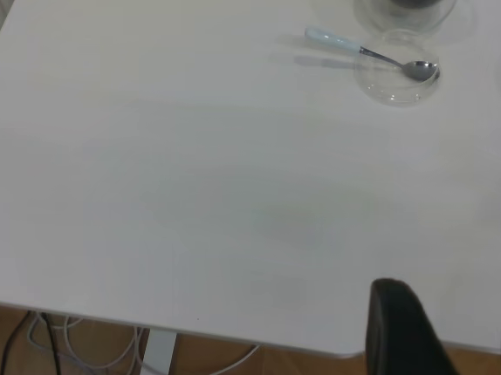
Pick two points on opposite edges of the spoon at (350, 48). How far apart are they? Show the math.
Real size ≈ 14.3 cm
Edge pixels: (305, 35), (433, 74)
Apparent size = √((433 − 305)² + (74 − 35)²) = 134 px
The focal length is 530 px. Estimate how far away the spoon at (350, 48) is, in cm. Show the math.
Depth = focal length × real size / apparent size = 530 × 14.3 / 134 = 56.6 cm
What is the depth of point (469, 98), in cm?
56.0
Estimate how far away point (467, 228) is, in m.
0.501
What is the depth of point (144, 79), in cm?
56.2
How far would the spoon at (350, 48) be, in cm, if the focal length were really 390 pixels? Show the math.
Depth = focal length × real size / apparent size = 390 × 14.3 / 134 = 41.6 cm
